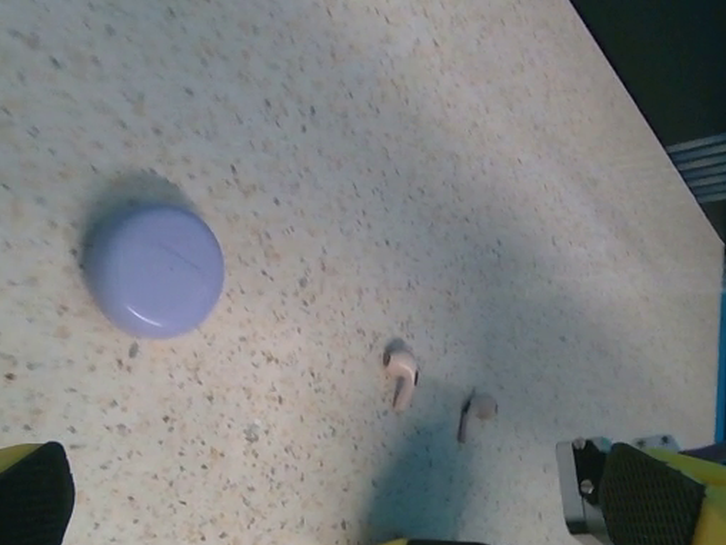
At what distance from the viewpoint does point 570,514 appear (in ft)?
0.788

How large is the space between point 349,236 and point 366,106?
73 millimetres

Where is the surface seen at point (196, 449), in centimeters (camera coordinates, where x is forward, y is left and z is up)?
(21.6, 6.6, -7.0)

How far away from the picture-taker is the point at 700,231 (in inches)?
27.79

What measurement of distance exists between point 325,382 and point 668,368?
47.0cm

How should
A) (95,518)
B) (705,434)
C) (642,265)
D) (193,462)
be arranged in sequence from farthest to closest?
(705,434) > (642,265) > (193,462) > (95,518)

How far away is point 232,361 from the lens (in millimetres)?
230

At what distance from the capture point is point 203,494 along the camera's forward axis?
21.6 centimetres

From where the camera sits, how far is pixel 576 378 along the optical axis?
448 mm

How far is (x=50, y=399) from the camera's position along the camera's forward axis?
0.180m

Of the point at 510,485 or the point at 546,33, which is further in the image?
the point at 546,33

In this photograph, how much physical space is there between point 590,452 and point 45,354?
224 mm

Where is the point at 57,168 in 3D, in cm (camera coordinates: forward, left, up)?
(18.6, 10.6, 3.6)

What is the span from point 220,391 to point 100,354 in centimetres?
5.2

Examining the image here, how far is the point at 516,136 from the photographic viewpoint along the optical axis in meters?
0.409

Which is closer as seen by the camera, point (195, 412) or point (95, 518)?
point (95, 518)

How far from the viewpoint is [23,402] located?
174 millimetres

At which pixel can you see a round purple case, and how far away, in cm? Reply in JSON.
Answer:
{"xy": [153, 269], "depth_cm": 18.7}
